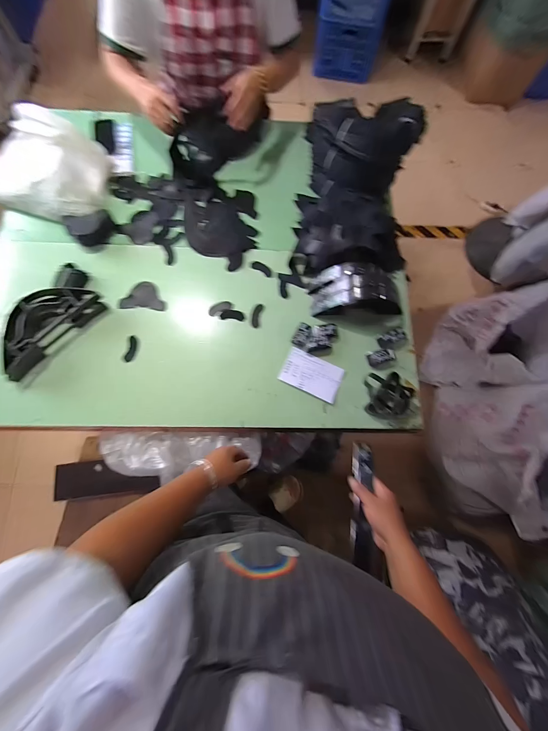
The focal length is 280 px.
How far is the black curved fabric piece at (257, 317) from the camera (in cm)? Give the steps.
Edges: (259, 303), (254, 328)
Real span ~ 7.1 cm
Span in pixels = sqrt((259 - 254)**2 + (328 - 303)**2) = 25 px
Distance = focal length * real span / span in pixels = 280 * 7.1 / 25 = 79.5 cm
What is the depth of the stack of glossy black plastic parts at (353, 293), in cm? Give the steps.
Edges: (306, 290), (396, 289)
Real span ~ 24.8 cm
Span in pixels = sqrt((396 - 306)**2 + (290 - 289)**2) = 90 px
Distance = focal length * real span / span in pixels = 280 * 24.8 / 90 = 77.2 cm
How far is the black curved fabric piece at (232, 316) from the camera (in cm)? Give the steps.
Edges: (220, 315), (245, 318)
Real span ~ 7.1 cm
Span in pixels = sqrt((245 - 220)**2 + (318 - 315)**2) = 25 px
Distance = focal length * real span / span in pixels = 280 * 7.1 / 25 = 79.5 cm
